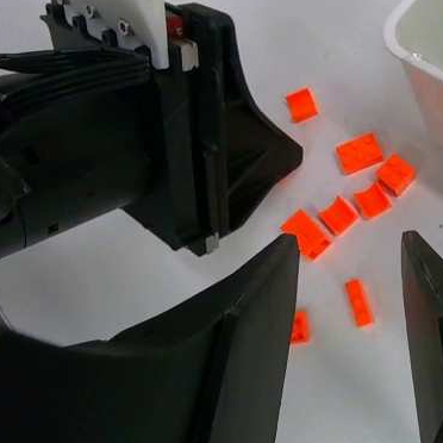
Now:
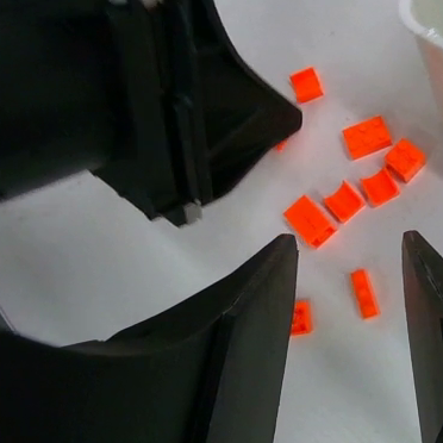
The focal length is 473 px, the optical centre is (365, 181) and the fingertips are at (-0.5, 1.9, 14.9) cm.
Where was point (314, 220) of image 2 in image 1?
[310, 233]
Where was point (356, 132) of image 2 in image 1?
[349, 149]
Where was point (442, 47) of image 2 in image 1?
[425, 70]
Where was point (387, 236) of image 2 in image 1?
[380, 247]
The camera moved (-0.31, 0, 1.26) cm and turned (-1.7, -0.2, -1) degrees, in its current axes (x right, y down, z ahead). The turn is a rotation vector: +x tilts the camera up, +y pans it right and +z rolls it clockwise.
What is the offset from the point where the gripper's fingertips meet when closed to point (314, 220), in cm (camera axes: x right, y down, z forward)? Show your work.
In image 1: (310, 233)
Lens distortion: small
Corrected for the turn = (310, 233) rotated by (1.7, 0.2, 1) degrees = (311, 218)
Parallax in x = 311 - 314 = -3 px, too small to triangulate
Depth by eye ≈ 24.3 cm
Right of the camera = (x - centre x) × depth / focal length = (314 - 365) × 24.3 / 473 = -2.6 cm
Down from the camera = (y - centre y) × depth / focal length = (220 - 181) × 24.3 / 473 = 2.0 cm
Offset = (right, down, depth) - fingertips = (-2.6, 2.0, 24.3) - (-0.5, 1.9, 14.9) = (-2.1, 0.1, 9.4) cm
If I closed now, would that point be between the fingertips? no
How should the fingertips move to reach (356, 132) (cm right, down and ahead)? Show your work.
In image 1: (349, 149)
Lens distortion: small
Corrected for the turn = (349, 149) rotated by (1.7, 0.2, 1) degrees = (351, 135)
Parallax in x = 351 - 356 = -5 px, too small to triangulate
Depth by eye ≈ 25.8 cm
Right of the camera = (x - centre x) × depth / focal length = (356 - 365) × 25.8 / 473 = -0.5 cm
Down from the camera = (y - centre y) × depth / focal length = (132 - 181) × 25.8 / 473 = -2.7 cm
Offset = (right, down, depth) - fingertips = (-0.5, -2.7, 25.8) - (-0.5, 1.9, 14.9) = (0.0, -4.6, 10.9) cm
If I closed now, would that point be between the fingertips? no
